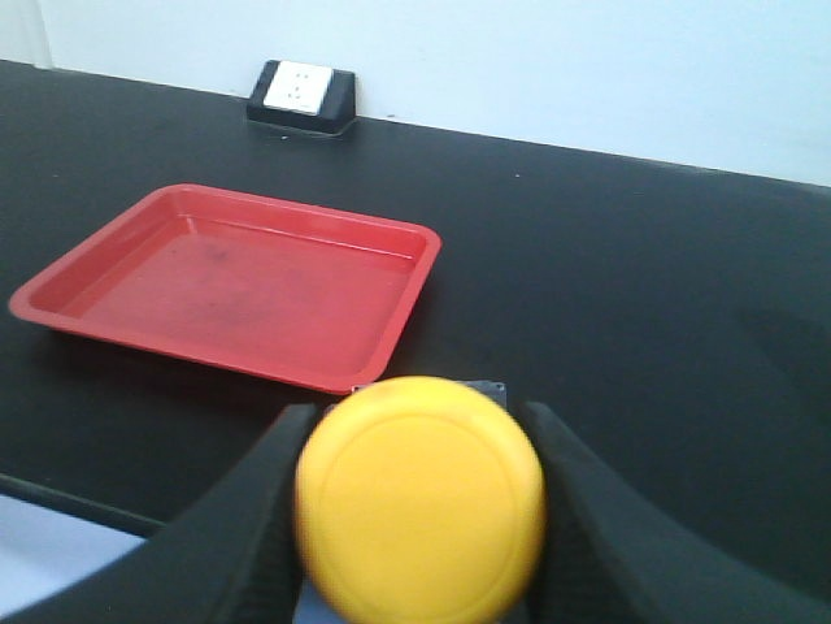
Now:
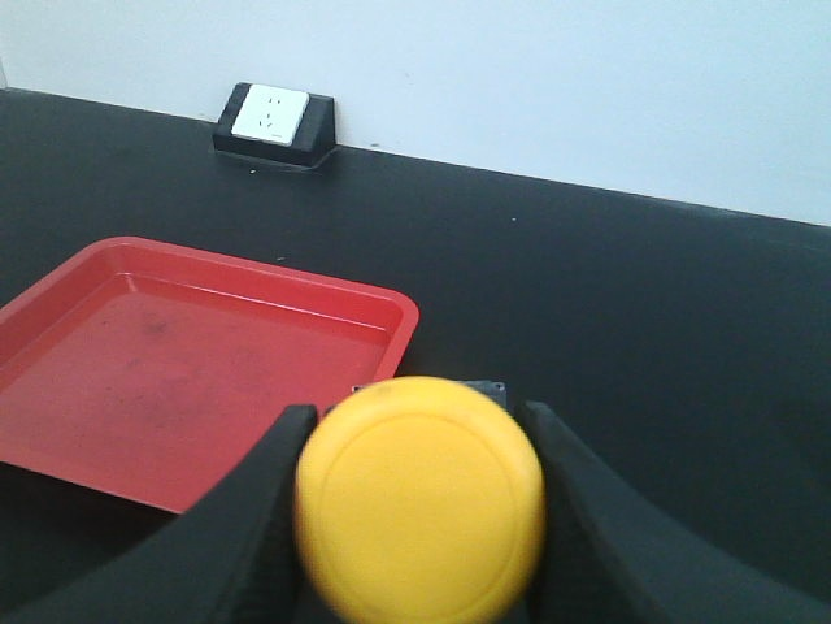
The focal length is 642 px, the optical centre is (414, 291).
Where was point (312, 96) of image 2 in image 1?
[336, 71]
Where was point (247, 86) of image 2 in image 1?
[276, 63]
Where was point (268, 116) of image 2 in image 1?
[296, 89]
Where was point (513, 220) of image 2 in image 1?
[516, 176]
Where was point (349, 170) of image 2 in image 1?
[369, 138]
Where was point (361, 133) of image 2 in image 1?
[379, 105]
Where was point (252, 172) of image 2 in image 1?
[283, 138]
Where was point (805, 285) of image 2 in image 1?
[770, 226]
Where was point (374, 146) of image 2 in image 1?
[391, 116]
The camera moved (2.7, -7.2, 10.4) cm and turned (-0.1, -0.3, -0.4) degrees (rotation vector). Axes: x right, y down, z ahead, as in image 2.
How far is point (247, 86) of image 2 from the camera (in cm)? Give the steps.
Match in image 1: (276, 63)
Lens distortion: small
Corrected for the turn = (276, 63) rotated by (0.1, 0.3, 0.4) degrees = (281, 61)
Disparity in x = 281 - 247 = 34 px
Pixels from centre = 281 - 414 = -133 px
Depth = (focal length * move right - pixels from centre * move ahead) / disparity = (642 * 2.7 - (-133) * 10.4) / 34 = (1733.4 - (-1383.2)) / 34 = 3116.6 / 34 = 91.7 cm
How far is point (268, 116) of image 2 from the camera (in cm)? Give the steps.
Match in image 1: (296, 89)
Lens distortion: small
Corrected for the turn = (296, 89) rotated by (0.1, 0.3, 0.4) degrees = (301, 87)
Disparity in x = 301 - 268 = 33 px
Pixels from centre = 301 - 414 = -113 px
Depth = (focal length * move right - pixels from centre * move ahead) / disparity = (642 * 2.7 - (-113) * 10.4) / 33 = (1733.4 - (-1175.2)) / 33 = 2908.6 / 33 = 88.1 cm
